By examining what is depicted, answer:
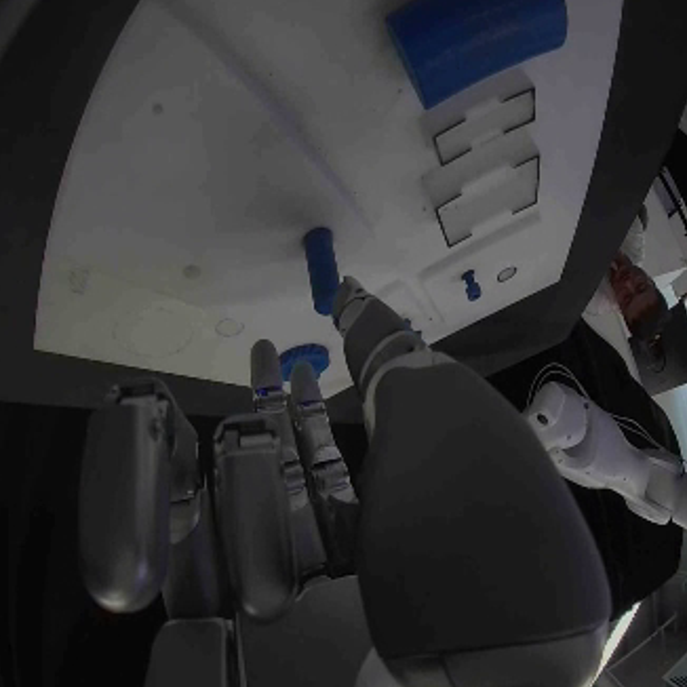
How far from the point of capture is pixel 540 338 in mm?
527

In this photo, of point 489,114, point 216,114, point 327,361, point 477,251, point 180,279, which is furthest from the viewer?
point 327,361

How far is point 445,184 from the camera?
145 mm

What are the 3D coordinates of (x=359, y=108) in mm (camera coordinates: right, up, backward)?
(5, 87, -117)

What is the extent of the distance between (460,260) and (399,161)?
0.107 m

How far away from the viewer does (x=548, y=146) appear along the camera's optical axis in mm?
140

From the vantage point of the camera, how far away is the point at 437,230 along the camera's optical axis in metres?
0.199

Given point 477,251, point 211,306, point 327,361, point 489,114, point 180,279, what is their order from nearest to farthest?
point 489,114
point 180,279
point 211,306
point 477,251
point 327,361

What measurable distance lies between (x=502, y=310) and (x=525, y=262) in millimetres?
108

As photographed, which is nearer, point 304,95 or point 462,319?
point 304,95

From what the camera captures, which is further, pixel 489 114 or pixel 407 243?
pixel 407 243

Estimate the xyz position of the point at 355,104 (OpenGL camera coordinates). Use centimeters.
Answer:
(0.3, 8.7, -11.5)

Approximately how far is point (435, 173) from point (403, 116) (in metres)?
0.034

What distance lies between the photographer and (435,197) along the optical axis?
151 mm

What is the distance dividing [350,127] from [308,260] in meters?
0.059

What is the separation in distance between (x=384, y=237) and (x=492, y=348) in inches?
15.34

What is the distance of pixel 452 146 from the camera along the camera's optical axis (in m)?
0.128

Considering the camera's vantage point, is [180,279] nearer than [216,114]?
No

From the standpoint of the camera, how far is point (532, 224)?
199 millimetres

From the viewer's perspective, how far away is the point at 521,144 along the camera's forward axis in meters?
0.124

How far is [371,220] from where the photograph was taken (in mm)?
179

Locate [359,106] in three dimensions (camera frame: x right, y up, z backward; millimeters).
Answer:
(5, 87, -116)

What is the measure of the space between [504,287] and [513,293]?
0.032m
